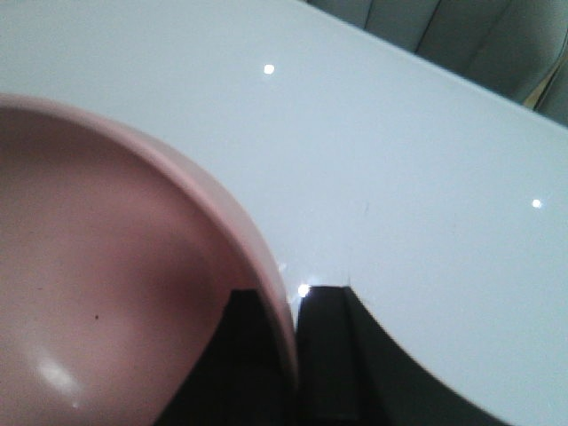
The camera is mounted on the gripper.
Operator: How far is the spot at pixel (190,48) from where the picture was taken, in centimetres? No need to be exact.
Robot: 57 centimetres
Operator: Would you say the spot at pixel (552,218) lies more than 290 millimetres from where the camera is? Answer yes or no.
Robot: yes
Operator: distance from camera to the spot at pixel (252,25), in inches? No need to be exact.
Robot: 24 inches
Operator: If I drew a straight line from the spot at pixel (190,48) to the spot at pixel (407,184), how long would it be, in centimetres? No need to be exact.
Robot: 33 centimetres
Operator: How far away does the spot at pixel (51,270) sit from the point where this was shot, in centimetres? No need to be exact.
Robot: 15 centimetres
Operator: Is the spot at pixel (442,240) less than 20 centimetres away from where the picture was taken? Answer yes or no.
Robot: no
